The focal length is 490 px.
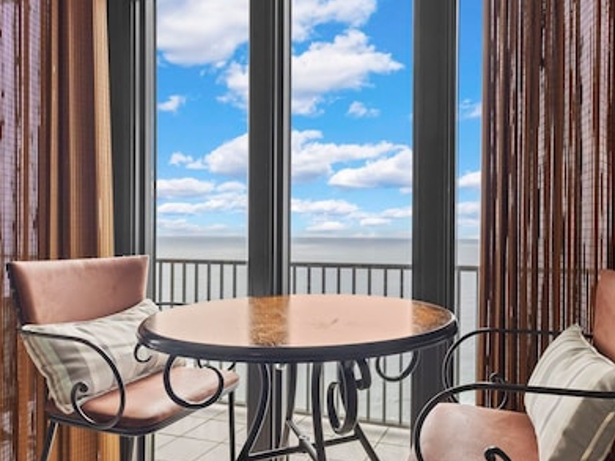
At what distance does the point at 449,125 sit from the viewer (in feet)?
5.93

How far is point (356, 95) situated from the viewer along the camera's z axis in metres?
4.10

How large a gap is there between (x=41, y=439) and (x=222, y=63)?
2.30 m

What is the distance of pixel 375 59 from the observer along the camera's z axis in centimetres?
375

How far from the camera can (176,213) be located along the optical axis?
8.42 feet

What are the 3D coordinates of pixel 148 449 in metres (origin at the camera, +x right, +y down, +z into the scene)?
(-0.74, 1.04, 2.42)

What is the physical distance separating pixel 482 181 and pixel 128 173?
1624mm

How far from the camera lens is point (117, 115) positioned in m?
2.44

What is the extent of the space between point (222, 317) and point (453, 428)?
2.30 feet

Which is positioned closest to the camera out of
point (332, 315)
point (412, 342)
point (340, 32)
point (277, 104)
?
point (412, 342)

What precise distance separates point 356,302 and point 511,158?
719mm

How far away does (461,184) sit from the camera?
184cm

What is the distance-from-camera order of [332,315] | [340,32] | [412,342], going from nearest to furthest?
[412,342], [332,315], [340,32]

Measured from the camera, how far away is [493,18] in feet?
5.36

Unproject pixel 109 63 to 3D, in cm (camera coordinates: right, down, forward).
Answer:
(-89, -77, 245)

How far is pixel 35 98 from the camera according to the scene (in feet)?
7.23

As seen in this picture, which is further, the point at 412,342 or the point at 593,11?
the point at 593,11

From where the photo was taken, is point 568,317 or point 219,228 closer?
point 568,317

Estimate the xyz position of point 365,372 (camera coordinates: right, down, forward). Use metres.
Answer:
(0.16, 0.38, 1.30)

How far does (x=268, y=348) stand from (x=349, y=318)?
0.37m

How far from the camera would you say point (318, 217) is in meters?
2.80

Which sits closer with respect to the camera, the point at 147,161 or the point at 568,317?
the point at 568,317

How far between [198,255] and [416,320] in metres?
3.25
